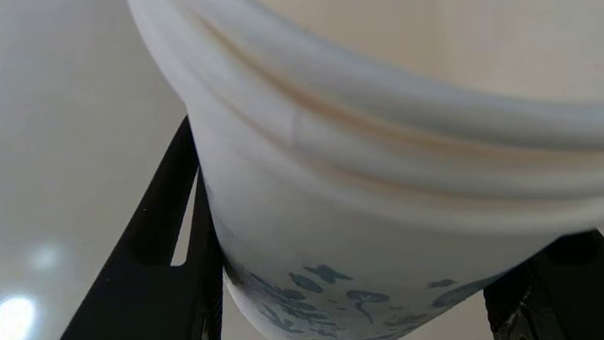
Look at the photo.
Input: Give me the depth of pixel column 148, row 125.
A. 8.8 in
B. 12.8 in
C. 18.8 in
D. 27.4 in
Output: B
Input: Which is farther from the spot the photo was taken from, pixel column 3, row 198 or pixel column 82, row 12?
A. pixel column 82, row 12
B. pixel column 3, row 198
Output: A
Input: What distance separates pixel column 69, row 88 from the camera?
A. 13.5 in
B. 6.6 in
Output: A
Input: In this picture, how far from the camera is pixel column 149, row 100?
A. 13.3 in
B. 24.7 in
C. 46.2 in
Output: A
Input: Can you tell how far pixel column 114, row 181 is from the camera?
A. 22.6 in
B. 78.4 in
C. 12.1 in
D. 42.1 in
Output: C
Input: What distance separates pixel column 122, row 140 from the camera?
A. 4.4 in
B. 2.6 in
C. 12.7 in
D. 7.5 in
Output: C
